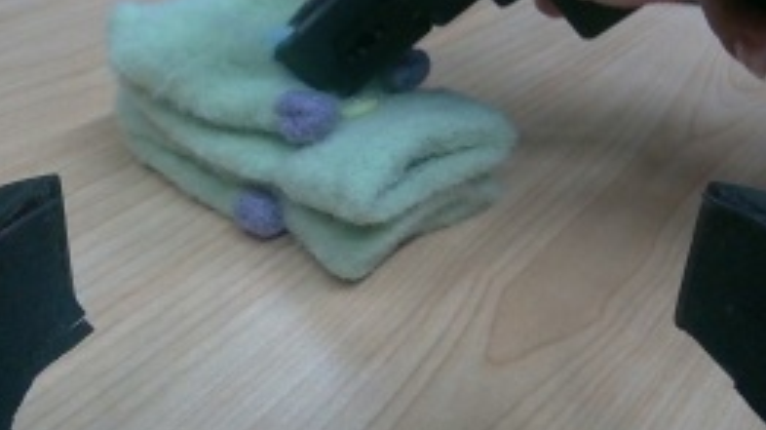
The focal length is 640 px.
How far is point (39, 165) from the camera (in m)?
0.210
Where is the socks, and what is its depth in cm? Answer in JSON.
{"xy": [340, 141], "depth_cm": 16.6}
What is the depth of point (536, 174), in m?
0.205
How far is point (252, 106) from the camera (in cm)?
17.1
